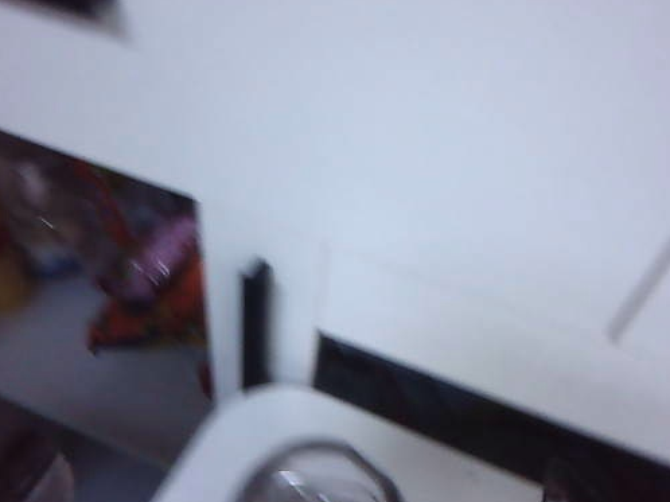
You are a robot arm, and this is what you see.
Can you tell me whether the spot at (209, 478) or the spot at (388, 90) is closer to the camera?
Options: the spot at (388, 90) | the spot at (209, 478)
Answer:
the spot at (388, 90)
Report the point-to-point distance between the spot at (376, 7) and the spot at (470, 331).
Options: 155 millimetres | 58 millimetres | 35 millimetres | 95 millimetres
Answer:
155 millimetres
Estimate how far from the lens the spot at (283, 335) is.
Options: 132 millimetres | 345 millimetres | 81 millimetres | 213 millimetres
Answer:
345 millimetres
What's the distance from my viewpoint to the spot at (31, 116)?
Options: 496 millimetres | 177 millimetres | 830 millimetres | 297 millimetres
Answer:
297 millimetres
What's the camera depth reading for the spot at (470, 331)?
Options: 283 millimetres | 471 millimetres
Answer:
283 millimetres
i need the depth for the spot at (376, 7)
Options: 360 millimetres | 103 millimetres | 193 millimetres | 55 millimetres
Answer:
193 millimetres
